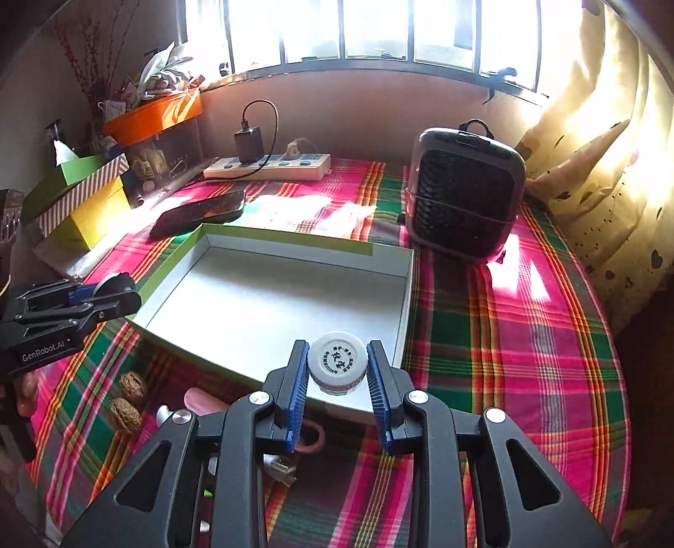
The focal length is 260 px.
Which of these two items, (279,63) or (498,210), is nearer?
(498,210)

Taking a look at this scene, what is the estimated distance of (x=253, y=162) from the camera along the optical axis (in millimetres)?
439

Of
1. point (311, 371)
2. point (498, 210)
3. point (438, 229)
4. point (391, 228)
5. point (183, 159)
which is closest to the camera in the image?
point (311, 371)

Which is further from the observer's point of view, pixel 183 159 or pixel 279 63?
pixel 183 159

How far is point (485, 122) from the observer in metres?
0.381

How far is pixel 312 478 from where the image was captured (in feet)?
0.430

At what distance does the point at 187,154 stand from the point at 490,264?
687 mm

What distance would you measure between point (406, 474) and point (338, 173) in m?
0.442

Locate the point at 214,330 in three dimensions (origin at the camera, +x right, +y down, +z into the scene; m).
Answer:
(-0.107, 0.042, 0.212)

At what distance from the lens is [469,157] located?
0.187 meters

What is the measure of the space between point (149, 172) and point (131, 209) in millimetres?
112

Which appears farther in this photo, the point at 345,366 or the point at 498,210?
the point at 498,210

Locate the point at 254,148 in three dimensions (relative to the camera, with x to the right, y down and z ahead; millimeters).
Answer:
(-150, -251, 421)

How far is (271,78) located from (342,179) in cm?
32.2

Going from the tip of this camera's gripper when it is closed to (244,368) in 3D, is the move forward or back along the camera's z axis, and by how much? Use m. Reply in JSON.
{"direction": "forward", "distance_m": 0.057}

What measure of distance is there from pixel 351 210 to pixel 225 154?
1.563 feet

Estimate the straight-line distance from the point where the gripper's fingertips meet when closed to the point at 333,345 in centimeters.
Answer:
1.9

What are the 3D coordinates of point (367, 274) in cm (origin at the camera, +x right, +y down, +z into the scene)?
(3.1, -0.9, 25.0)

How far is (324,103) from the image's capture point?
0.458m

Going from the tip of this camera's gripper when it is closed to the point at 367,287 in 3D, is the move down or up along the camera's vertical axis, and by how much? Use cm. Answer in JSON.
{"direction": "up", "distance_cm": 3.3}

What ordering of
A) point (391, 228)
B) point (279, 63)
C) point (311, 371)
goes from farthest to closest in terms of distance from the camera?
point (279, 63) → point (391, 228) → point (311, 371)

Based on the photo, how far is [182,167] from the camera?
0.525 m

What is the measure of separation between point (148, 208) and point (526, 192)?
29.56 inches

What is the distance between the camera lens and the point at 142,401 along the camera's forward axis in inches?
5.99

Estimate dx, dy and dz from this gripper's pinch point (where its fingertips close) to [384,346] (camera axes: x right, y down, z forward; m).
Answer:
(0.038, 0.013, 0.067)

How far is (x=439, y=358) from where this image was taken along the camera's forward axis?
18.7 cm

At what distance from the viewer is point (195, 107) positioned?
0.450m
